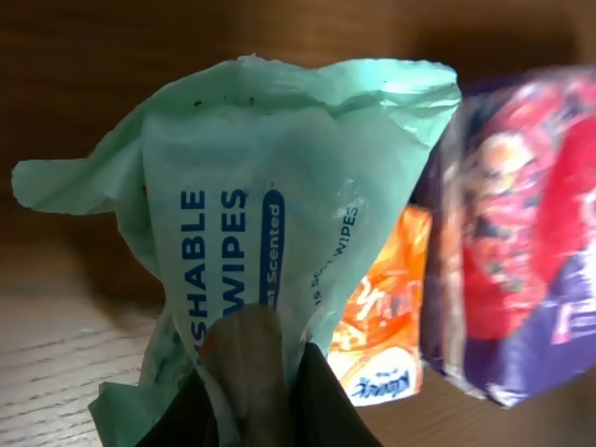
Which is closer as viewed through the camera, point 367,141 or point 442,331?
point 367,141

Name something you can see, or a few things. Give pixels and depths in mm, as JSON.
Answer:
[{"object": "wipes pack", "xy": [244, 210], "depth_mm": 61}]

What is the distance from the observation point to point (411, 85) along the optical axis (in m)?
0.073

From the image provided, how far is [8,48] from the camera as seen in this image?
105 millimetres

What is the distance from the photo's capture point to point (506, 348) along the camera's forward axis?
15.4 cm

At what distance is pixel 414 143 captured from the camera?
73mm

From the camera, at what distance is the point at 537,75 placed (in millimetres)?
143

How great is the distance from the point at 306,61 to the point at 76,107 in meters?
0.083

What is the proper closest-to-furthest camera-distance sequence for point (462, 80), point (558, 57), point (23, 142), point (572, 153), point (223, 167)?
point (223, 167)
point (23, 142)
point (572, 153)
point (462, 80)
point (558, 57)

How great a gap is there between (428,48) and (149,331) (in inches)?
6.46

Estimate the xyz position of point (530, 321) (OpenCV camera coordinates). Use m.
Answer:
(0.082, 0.034, 0.152)

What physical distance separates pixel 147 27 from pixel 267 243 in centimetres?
9.7

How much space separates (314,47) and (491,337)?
0.408 ft

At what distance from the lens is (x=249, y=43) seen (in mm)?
141

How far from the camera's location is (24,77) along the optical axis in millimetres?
107

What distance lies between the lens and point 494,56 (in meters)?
0.209

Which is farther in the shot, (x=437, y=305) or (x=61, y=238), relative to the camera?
(x=437, y=305)

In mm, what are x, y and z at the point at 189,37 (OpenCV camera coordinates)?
(-35, -60, 130)
